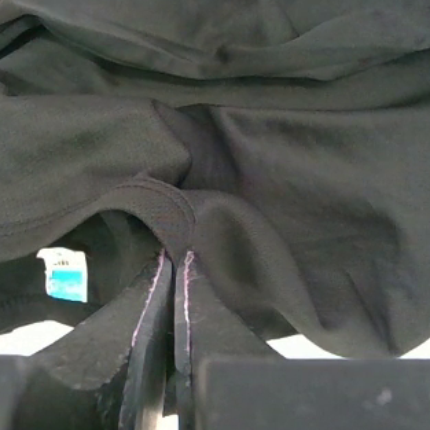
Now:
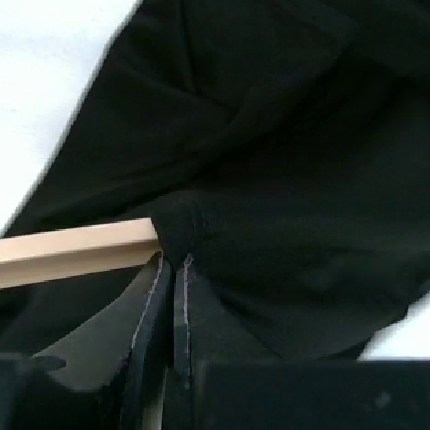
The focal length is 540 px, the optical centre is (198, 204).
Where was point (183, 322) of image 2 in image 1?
on the gripper
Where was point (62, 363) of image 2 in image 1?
on the gripper
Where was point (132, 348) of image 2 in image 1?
on the gripper
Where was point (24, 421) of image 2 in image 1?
on the gripper
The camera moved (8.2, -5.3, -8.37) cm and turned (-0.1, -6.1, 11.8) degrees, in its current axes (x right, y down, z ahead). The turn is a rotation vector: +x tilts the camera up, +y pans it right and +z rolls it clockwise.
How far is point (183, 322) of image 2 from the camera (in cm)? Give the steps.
Match in image 1: it moves with the camera, so can't triangulate
Depth by eye ≈ 9.6 cm
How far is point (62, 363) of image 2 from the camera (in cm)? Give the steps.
Match in image 1: it moves with the camera, so can't triangulate
Depth by eye ≈ 7.4 cm
